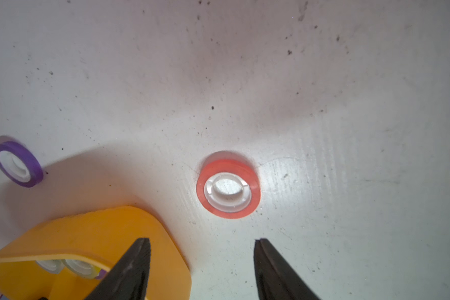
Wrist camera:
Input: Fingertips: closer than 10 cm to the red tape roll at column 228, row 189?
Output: yes
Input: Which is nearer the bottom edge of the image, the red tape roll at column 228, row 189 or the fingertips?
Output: the fingertips
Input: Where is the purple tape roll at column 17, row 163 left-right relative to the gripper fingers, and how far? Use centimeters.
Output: 22.4 left
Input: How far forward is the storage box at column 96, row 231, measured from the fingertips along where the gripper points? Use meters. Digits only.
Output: 0.044
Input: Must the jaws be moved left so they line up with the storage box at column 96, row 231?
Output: yes
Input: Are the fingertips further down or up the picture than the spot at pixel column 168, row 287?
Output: up
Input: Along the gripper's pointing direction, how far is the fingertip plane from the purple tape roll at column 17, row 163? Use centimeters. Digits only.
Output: 10.9
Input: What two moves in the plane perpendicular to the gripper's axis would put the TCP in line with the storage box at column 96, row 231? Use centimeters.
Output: 10.0 left, 4.0 down
